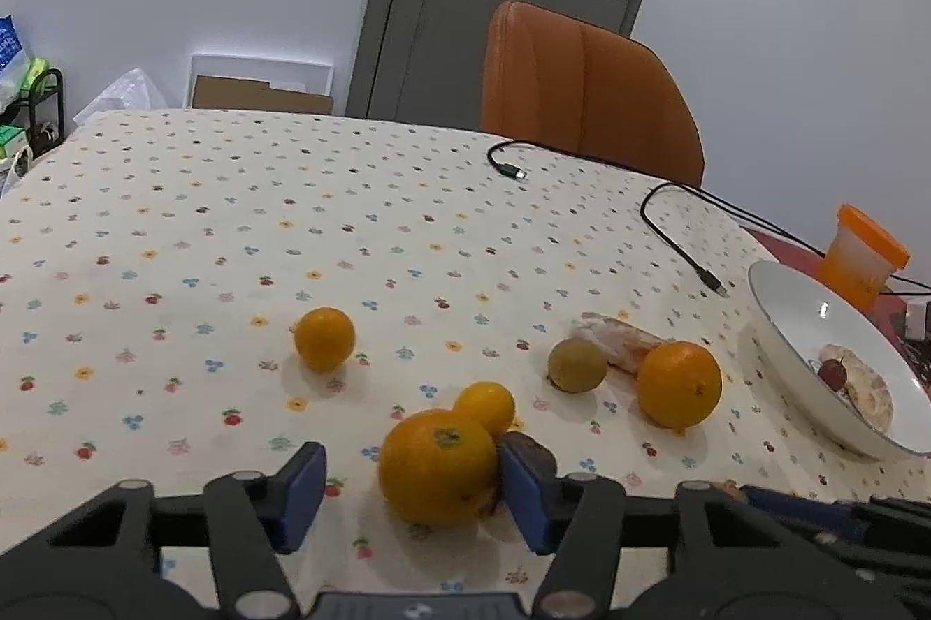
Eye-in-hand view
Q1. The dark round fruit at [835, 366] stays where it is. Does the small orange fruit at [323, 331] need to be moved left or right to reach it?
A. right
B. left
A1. A

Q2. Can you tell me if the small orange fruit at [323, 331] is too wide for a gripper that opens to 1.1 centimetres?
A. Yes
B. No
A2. A

